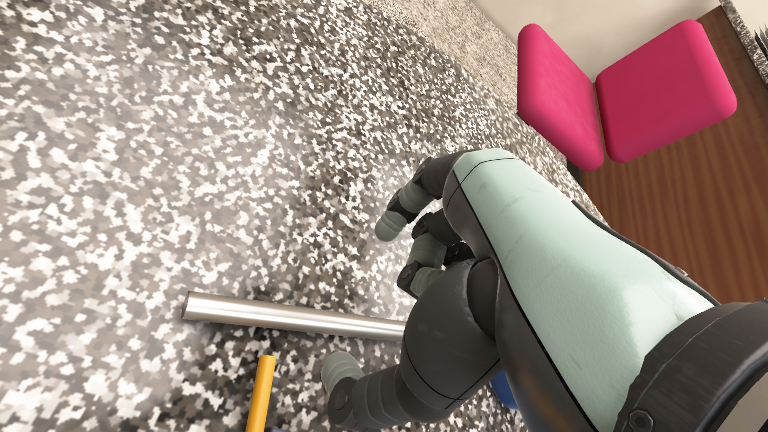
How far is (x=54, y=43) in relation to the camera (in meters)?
0.233

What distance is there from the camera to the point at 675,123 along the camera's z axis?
4.039 ft

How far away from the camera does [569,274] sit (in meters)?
0.078

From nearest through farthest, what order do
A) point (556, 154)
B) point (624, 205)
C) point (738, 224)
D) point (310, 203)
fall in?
point (310, 203) < point (738, 224) < point (624, 205) < point (556, 154)

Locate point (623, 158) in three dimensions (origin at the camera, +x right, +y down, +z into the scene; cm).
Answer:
(85.4, -20.5, 136.6)

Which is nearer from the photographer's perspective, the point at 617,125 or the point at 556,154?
the point at 617,125

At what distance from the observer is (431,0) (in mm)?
2166

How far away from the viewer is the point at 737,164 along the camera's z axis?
166.9cm

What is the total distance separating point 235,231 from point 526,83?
1299mm

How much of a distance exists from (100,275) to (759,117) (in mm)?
2380

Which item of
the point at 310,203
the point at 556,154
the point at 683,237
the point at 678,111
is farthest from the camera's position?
the point at 556,154

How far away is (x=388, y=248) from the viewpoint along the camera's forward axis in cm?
33.1

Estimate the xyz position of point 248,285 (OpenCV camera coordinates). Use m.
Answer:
(-0.088, 0.045, 0.250)

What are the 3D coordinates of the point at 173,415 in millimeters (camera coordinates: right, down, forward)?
(-111, 105, 203)

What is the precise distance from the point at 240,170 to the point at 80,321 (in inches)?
5.07

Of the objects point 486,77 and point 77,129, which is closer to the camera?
point 77,129

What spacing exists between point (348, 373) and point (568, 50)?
3024 mm

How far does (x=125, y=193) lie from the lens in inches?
8.92

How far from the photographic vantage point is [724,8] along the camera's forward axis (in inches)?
78.57

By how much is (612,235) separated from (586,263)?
1.9cm

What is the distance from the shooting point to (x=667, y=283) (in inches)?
2.87

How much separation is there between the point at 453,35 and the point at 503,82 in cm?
42.9

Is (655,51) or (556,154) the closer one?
(655,51)
